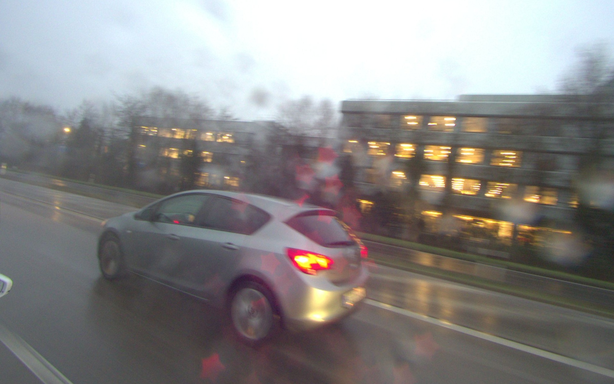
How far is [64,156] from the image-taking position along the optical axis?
72.8 ft

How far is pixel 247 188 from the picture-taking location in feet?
99.9

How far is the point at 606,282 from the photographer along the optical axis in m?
15.8

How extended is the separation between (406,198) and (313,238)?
2120 cm

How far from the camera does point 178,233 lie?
379cm

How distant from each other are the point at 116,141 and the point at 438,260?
32.8 metres

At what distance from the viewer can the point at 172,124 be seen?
30.9 metres

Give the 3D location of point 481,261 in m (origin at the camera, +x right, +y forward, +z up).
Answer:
(8.58, 15.67, -2.92)

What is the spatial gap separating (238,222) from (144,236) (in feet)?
5.04

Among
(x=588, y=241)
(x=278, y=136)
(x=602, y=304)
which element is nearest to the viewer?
(x=602, y=304)

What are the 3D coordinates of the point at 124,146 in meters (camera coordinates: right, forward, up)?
(-20.53, 35.16, 5.78)

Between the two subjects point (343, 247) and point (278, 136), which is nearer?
point (343, 247)

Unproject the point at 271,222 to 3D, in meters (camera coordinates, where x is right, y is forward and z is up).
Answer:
(-0.38, 3.25, -0.22)

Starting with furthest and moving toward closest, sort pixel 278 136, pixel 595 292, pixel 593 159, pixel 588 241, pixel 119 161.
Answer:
pixel 119 161 > pixel 278 136 > pixel 588 241 > pixel 593 159 > pixel 595 292

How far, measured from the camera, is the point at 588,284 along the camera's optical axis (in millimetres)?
13677

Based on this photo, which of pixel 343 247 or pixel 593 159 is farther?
pixel 593 159

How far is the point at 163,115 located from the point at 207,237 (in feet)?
107

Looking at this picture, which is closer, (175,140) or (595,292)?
(595,292)

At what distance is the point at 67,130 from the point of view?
2210 cm

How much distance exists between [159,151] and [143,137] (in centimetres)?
308

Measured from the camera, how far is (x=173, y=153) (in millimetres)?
31551

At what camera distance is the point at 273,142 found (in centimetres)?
2875

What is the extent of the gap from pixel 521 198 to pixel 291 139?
25.6 m
